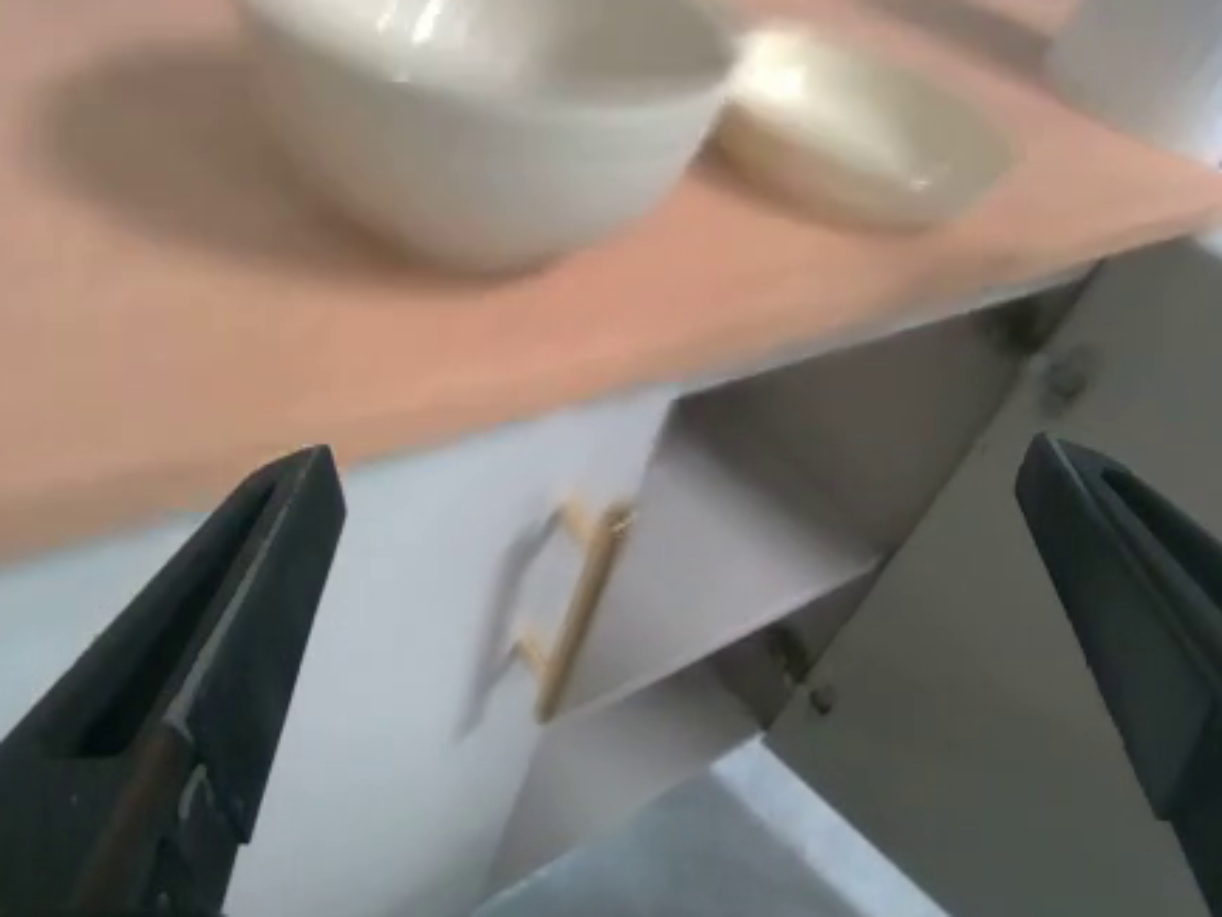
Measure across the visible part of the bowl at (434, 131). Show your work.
Physical size ≈ 11.5 cm
Edge pixels: (281, 131), (708, 131)
Size in pixels = 708 − 281 = 427 px
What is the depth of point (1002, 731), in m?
0.76
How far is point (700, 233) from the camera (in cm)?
33.5
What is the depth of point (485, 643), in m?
0.41
